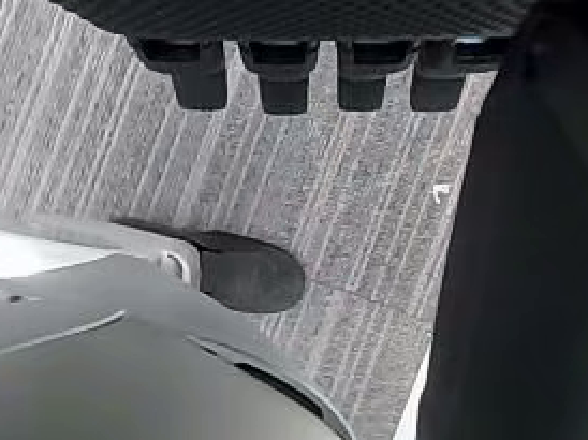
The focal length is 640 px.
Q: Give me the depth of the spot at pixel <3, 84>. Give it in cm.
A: approx. 57.4 centimeters
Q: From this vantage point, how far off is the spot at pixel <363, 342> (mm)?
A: approx. 620 millimeters
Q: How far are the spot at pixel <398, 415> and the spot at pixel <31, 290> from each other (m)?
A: approx. 0.519 meters
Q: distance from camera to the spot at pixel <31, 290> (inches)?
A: approx. 6.7 inches
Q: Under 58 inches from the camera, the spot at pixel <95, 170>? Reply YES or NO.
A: YES
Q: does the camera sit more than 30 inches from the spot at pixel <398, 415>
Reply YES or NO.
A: NO
